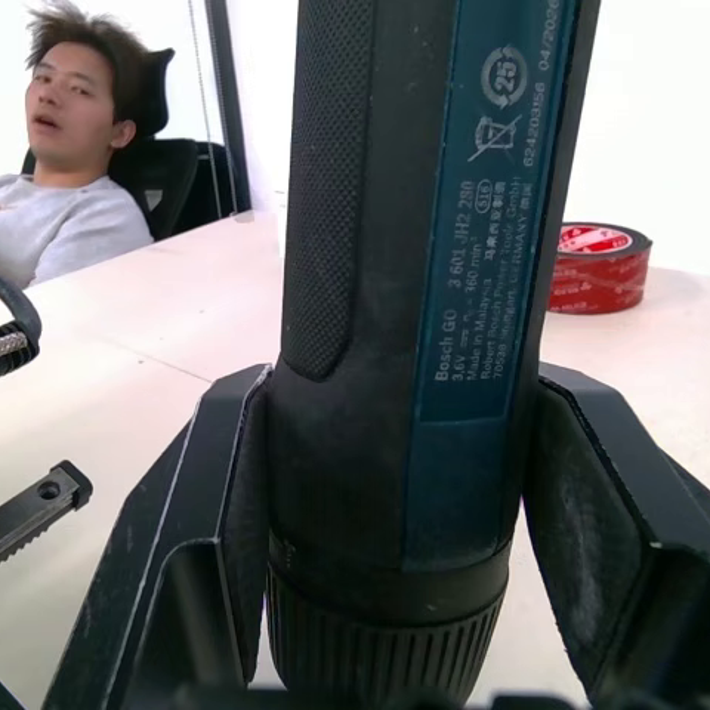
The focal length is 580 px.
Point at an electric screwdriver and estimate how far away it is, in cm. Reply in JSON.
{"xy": [438, 107], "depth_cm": 6.1}
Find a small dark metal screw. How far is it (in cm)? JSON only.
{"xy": [51, 488], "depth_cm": 17.3}
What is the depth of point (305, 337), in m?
0.073
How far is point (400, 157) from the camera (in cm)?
6.3
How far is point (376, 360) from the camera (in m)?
0.069
